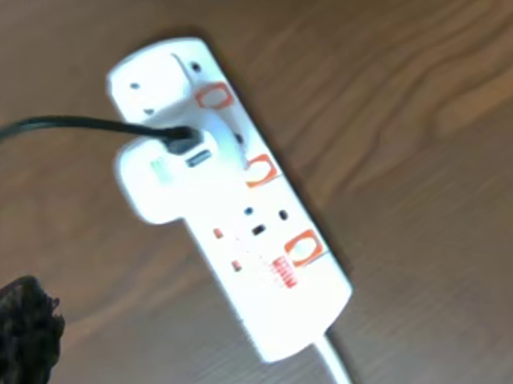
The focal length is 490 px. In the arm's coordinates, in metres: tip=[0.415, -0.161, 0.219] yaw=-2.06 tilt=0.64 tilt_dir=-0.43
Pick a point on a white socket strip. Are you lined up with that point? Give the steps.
White socket strip: pixel (227, 192)
Going straight down, the gripper lands at: (294, 253)
Offset right in the image ≈ -0.041 m
Offset up in the image ≈ 0.037 m
Image right, in the arm's axes = (cos(yaw), sin(yaw)) = (cos(-2.06), sin(-2.06)) = (-0.470, -0.883)
Image up, in the arm's axes = (-sin(yaw), cos(yaw)) = (0.883, -0.470)
Move = offset right × image right + offset up × image up = -0.041 × (-0.470, -0.883) + 0.037 × (0.883, -0.470) = (0.052, 0.019) m
Goal = tip + move = (0.415, -0.161) + (0.052, 0.019) = (0.467, -0.142) m
Distance to move = √(0.052² + 0.019²) = 0.055 m
Lined up (within 0.02 m)? 0.055 ≥ 0.02, so no
